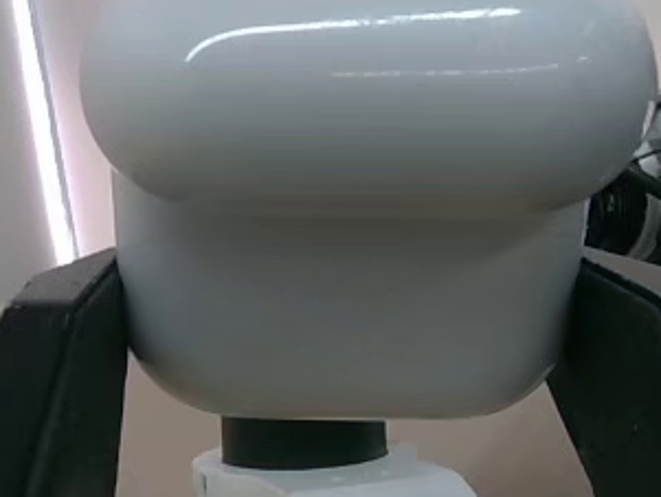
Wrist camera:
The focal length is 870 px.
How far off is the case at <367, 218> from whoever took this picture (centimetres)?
8.7 centimetres
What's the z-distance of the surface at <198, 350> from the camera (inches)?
3.7 inches
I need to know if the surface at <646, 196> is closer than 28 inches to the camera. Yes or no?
yes
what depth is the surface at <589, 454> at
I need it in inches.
3.7 inches
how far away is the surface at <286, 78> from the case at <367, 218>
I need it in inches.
0.7 inches
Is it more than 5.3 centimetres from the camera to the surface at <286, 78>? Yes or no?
yes
